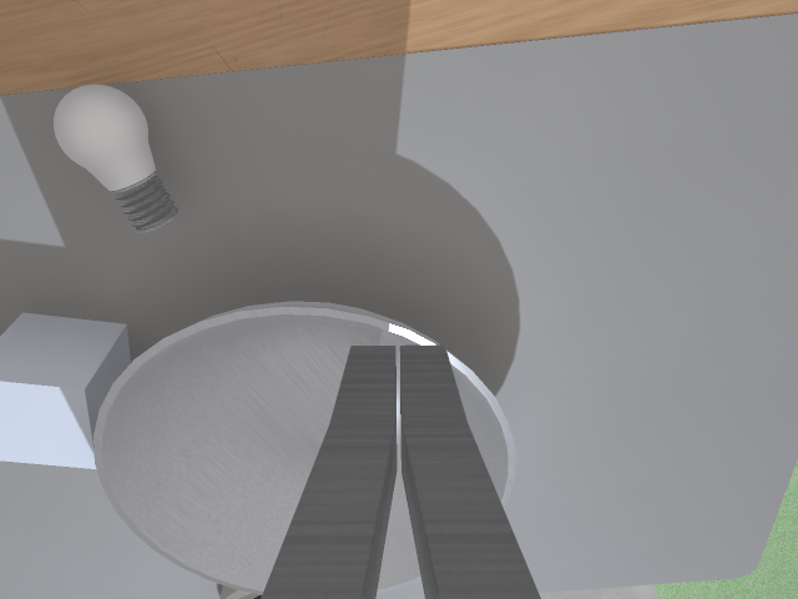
how far sideways is the bowl at pixel 256,434 from the tool tip
=> 66 mm left
how far sideways is the block at pixel 56,387 from the tool tip
=> 123 mm left
how far sideways is the bulb at pixel 115,151 from the tool tip
=> 88 mm left
